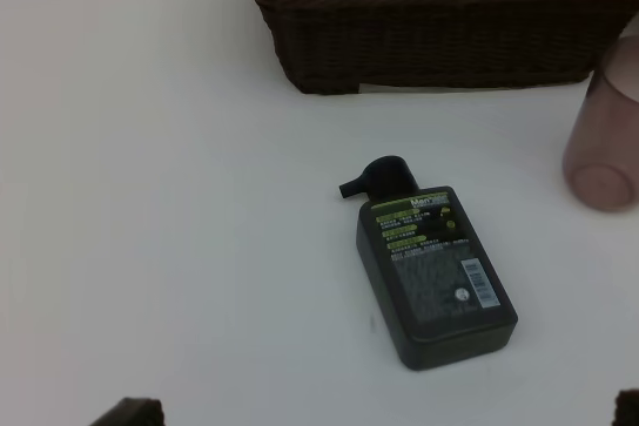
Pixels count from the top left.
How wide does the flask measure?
2.7 inches
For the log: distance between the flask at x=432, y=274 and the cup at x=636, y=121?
5.8 inches
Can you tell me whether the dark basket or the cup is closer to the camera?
the cup
